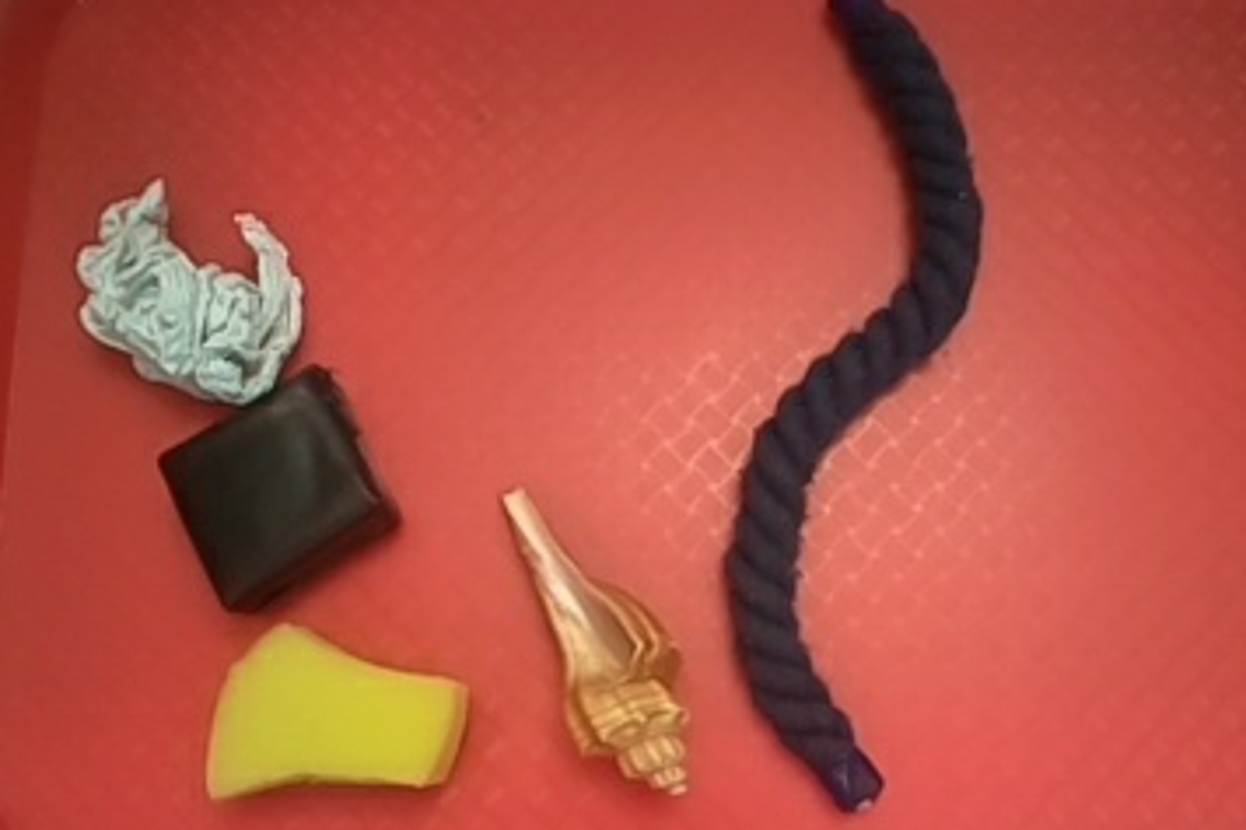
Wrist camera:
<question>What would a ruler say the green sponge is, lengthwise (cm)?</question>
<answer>5.8</answer>
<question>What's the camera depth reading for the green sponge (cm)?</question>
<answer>25.9</answer>
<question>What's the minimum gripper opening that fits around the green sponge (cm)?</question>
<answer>3.2</answer>
